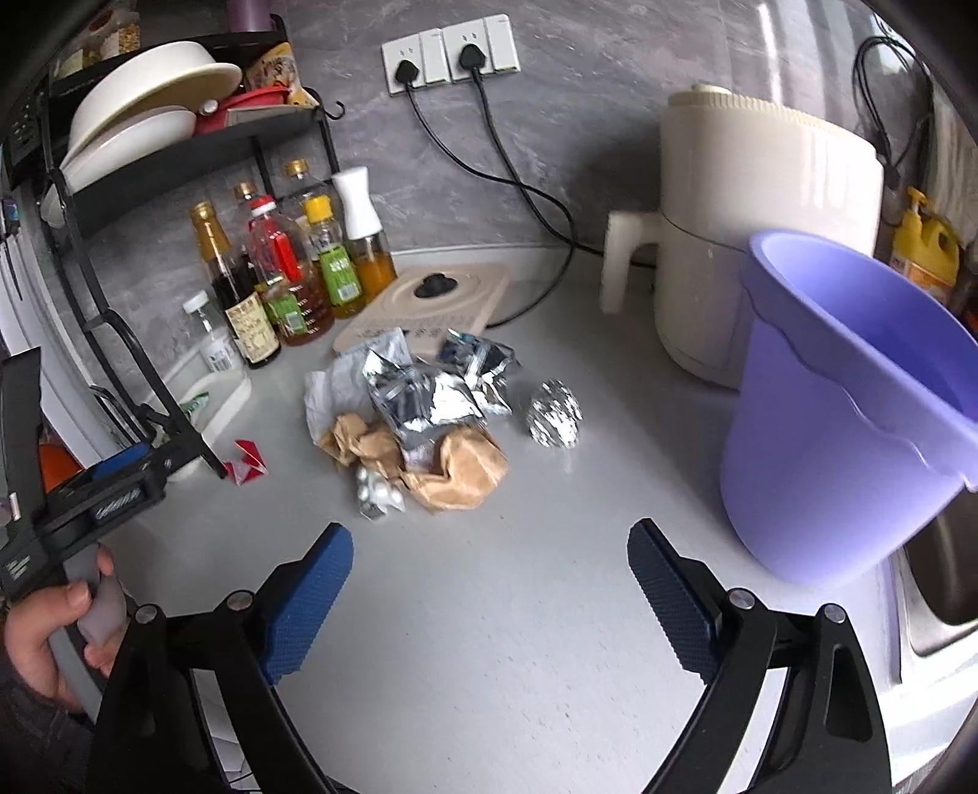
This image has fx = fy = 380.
**Which sits closer to the frame's left border: the cream air fryer at (745, 163) or the foil ball at (555, 409)?
Options: the foil ball | the cream air fryer**
the foil ball

**Is the cream air fryer at (745, 163)'s pixel column index in the image higher than the foil ball at (555, 409)'s?
Options: yes | no**
yes

